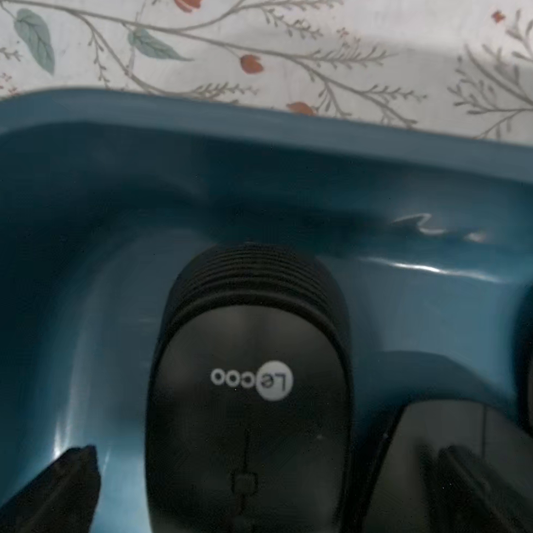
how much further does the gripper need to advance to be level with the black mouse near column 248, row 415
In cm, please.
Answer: 0.5
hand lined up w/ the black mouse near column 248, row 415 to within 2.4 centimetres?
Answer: yep
